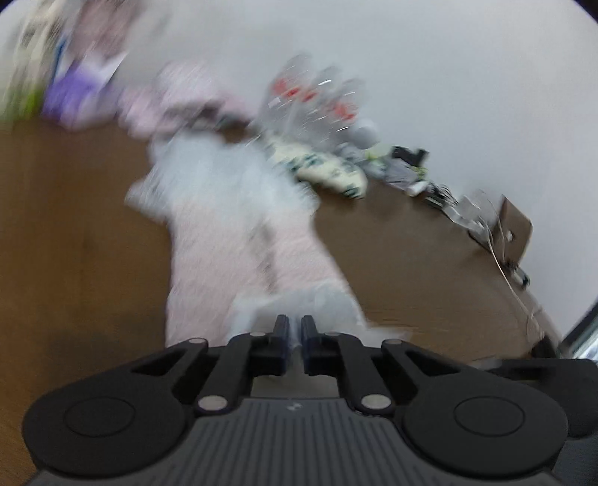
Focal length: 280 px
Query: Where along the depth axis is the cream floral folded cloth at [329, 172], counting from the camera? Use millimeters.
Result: 438 mm
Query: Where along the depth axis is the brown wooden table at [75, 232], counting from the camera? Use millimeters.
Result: 175 mm
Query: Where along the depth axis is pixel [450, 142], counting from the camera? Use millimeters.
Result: 741 mm
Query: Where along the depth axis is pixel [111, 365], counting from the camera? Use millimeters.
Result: 122 mm
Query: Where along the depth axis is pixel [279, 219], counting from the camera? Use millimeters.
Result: 262 mm
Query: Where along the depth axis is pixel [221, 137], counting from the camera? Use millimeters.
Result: 478 mm
